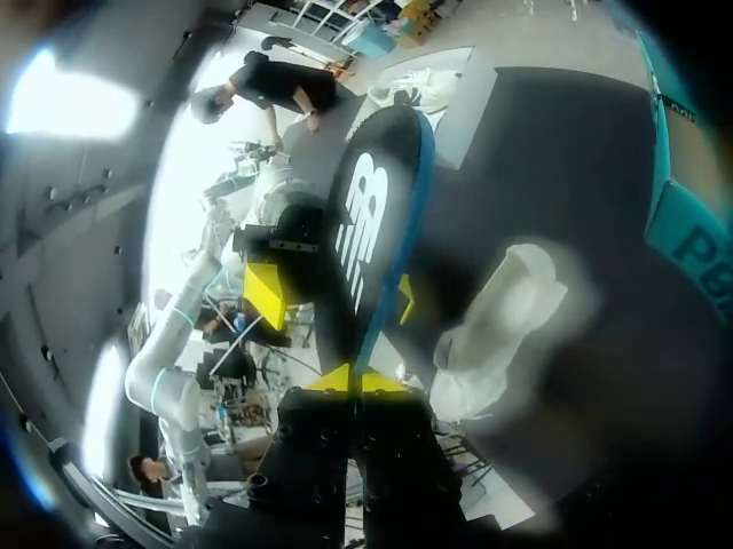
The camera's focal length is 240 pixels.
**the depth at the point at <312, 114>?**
125 cm.

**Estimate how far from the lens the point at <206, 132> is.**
295 cm.

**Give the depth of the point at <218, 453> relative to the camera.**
132 cm.

